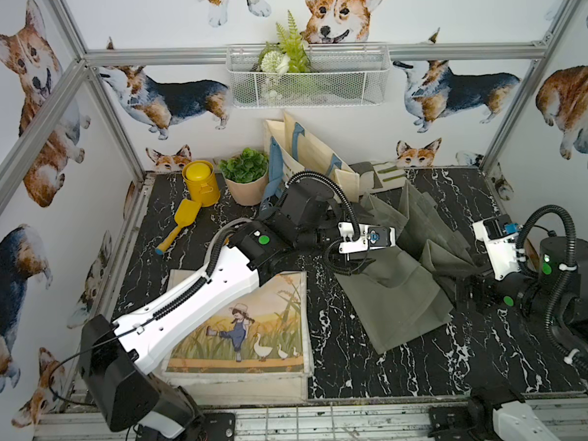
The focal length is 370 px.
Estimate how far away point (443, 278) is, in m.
0.595
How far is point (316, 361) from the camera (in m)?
0.847
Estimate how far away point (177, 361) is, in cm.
80.1
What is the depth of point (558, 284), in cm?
46.4
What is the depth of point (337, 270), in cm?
65.8
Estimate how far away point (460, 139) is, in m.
1.202
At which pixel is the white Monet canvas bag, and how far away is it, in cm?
(292, 385), 79.8 cm
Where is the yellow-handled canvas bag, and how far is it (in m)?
(267, 335), 0.850 m
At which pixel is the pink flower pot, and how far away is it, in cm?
(240, 192), 107.7 cm
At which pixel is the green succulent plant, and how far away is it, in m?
(250, 165), 1.050 m
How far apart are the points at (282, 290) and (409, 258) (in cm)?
35.9
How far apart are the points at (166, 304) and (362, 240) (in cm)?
29.9
